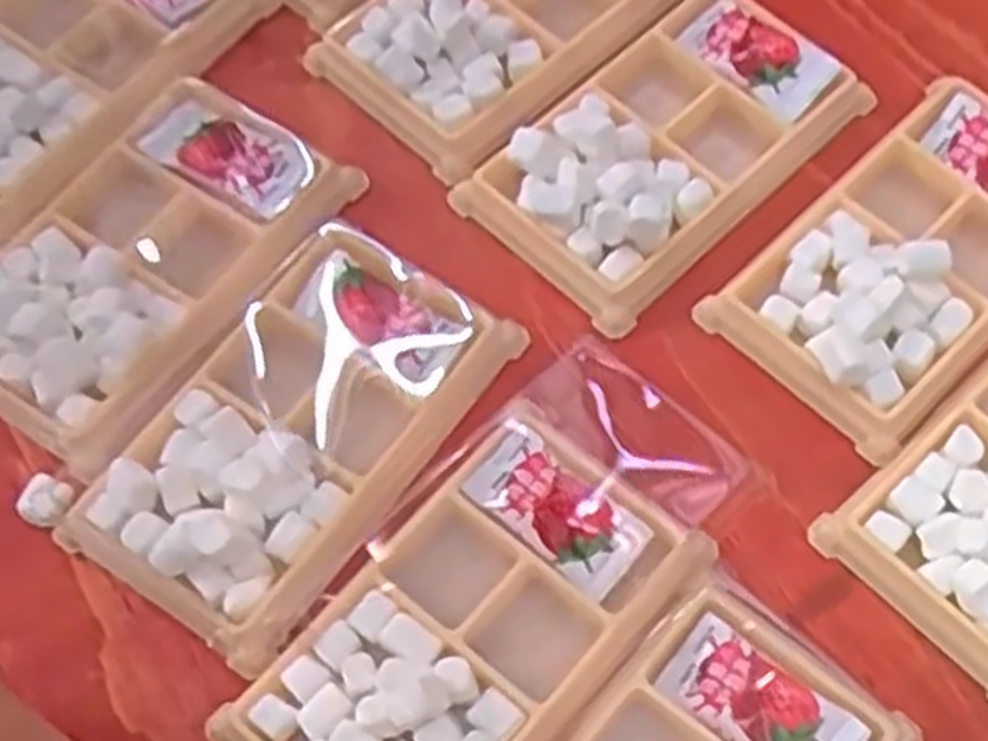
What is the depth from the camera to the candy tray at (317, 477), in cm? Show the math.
Edge pixels: (431, 274), (154, 605)
Real span parallel to the image plane ≈ 13.3 cm
Span in pixels = √((431 - 154)² + (605 - 274)²) = 432 px
Focal length ≈ 1120 px
Depth = focal length · real span / span in pixels = 1120 · 13.3 / 432 = 34.5 cm
